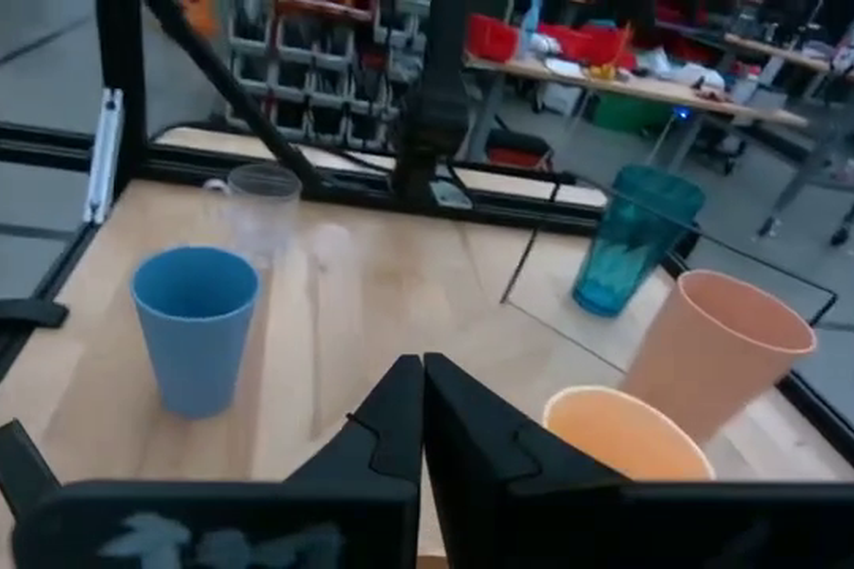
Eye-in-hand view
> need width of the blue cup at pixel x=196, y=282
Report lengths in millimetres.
approx. 67 mm
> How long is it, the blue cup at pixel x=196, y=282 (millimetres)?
approx. 117 mm
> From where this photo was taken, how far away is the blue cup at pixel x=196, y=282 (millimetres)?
approx. 370 mm
